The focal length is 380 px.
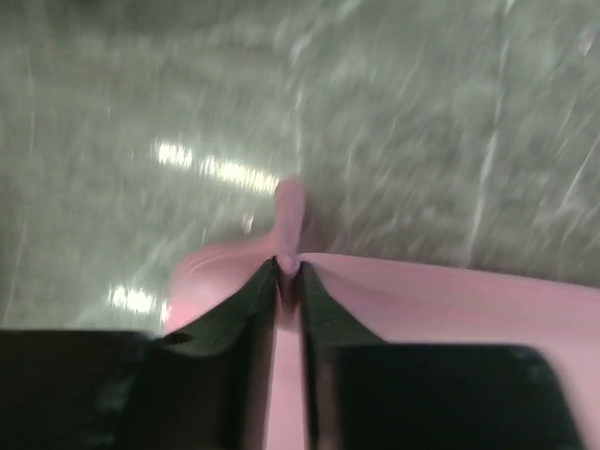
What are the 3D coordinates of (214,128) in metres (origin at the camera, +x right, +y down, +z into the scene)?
(-0.055, -0.062, 0.247)

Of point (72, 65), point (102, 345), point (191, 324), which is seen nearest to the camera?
point (102, 345)

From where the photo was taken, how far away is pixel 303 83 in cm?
24.6

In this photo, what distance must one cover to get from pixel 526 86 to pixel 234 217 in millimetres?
210

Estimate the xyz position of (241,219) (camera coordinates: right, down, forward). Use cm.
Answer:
(-3.8, -0.4, 25.0)

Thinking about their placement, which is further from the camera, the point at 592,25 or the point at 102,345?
the point at 592,25

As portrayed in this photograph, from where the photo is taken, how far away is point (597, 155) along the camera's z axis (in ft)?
0.822

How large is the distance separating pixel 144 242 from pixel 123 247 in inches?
0.55

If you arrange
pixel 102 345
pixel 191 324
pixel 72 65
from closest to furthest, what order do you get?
pixel 102 345 → pixel 191 324 → pixel 72 65

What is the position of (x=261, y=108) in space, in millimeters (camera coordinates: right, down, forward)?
(-25, -75, 246)

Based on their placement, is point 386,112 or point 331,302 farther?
point 386,112

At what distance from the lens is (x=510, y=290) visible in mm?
252

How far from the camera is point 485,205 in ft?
0.825

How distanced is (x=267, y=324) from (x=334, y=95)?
177mm

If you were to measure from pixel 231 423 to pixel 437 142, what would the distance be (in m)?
0.227

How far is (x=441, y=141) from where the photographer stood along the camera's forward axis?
0.249 metres

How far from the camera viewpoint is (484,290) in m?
0.252

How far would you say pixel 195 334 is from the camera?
7.8 centimetres

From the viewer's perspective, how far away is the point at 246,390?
77 mm

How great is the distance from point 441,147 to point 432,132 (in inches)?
0.46

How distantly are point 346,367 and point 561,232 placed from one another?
277mm

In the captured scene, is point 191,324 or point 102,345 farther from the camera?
point 191,324

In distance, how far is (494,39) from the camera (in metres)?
0.246
